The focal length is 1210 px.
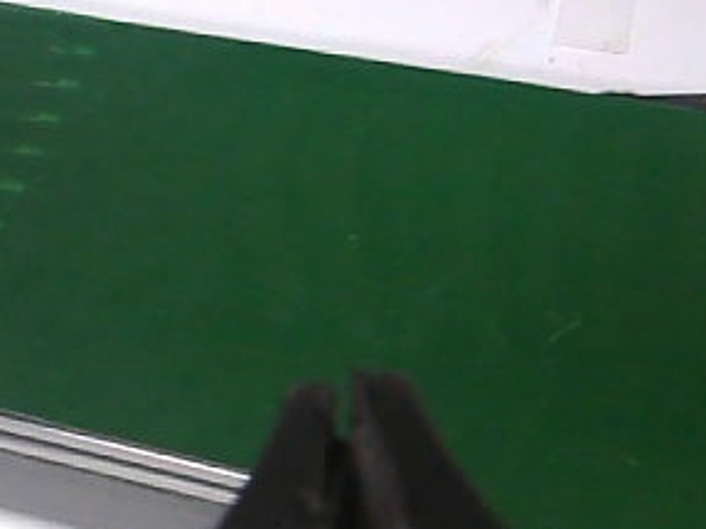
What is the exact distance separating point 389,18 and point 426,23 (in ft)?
0.051

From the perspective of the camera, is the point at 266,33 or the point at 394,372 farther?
the point at 266,33

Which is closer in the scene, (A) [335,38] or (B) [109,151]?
(B) [109,151]

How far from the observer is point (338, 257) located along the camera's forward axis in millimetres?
350

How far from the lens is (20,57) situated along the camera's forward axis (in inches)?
15.82

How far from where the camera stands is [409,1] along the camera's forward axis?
0.504 meters

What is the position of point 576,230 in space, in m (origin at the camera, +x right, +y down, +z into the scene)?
(0.064, -0.010, 0.350)

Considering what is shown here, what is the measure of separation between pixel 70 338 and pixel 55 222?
0.136ft

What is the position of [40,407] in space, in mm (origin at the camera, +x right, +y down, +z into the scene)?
(-84, 38, 329)

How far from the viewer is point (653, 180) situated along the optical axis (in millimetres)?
357

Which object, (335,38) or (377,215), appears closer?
(377,215)

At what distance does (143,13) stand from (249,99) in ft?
0.486

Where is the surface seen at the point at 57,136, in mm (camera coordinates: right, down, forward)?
(-94, -41, 382)

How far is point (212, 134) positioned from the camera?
1.240 ft

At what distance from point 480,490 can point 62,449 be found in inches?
4.41

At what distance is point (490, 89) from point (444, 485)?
0.298m

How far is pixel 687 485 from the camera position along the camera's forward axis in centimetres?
30.7

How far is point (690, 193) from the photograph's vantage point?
35.5 centimetres

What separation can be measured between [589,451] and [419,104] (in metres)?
0.123

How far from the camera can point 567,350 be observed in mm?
329

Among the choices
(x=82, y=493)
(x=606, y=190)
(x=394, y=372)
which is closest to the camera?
(x=394, y=372)

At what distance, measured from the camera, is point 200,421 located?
1.063 feet

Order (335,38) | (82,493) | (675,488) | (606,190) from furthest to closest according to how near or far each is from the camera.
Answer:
(335,38), (82,493), (606,190), (675,488)
